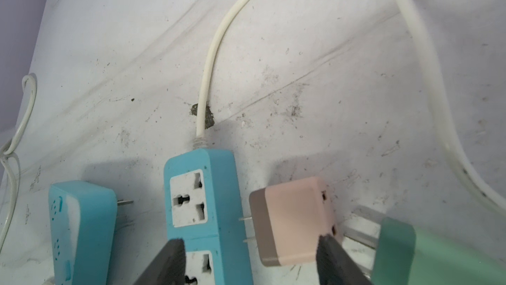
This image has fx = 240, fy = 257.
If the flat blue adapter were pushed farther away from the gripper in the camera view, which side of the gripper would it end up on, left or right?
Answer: left
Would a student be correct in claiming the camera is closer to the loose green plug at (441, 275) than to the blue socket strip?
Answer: yes
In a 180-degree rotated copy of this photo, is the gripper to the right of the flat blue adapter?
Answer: no
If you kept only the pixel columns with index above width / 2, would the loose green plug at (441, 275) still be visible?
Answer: yes
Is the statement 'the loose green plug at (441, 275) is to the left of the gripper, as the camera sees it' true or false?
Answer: false
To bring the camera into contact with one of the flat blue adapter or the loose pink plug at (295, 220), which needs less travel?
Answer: the loose pink plug
